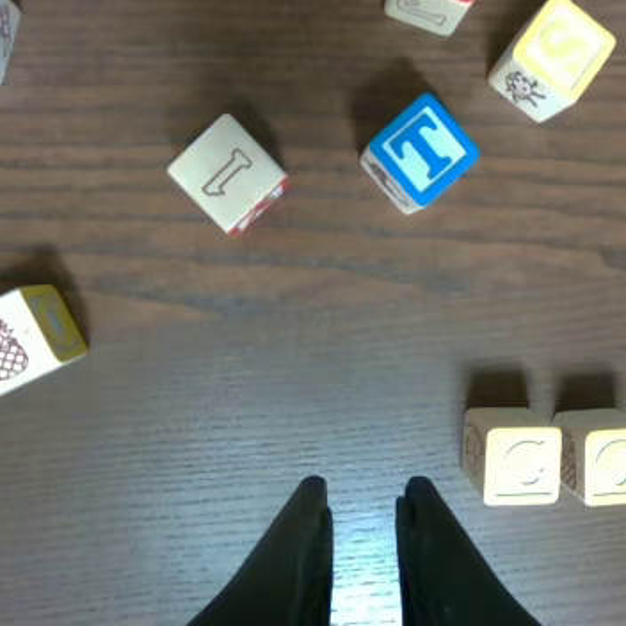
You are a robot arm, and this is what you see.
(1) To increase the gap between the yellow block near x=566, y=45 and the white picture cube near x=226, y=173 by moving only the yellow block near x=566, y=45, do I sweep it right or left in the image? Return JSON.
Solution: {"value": "right"}
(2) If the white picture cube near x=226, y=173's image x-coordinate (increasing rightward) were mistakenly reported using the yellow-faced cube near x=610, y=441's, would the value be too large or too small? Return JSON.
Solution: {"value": "too large"}
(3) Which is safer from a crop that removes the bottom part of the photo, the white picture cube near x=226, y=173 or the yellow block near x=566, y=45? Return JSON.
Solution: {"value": "the yellow block"}
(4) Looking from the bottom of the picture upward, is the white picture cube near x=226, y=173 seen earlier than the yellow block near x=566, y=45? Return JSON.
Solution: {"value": "yes"}
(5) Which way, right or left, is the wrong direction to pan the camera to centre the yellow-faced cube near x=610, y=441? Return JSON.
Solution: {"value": "left"}
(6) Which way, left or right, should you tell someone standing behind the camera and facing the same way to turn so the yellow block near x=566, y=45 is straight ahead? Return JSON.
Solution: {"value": "right"}
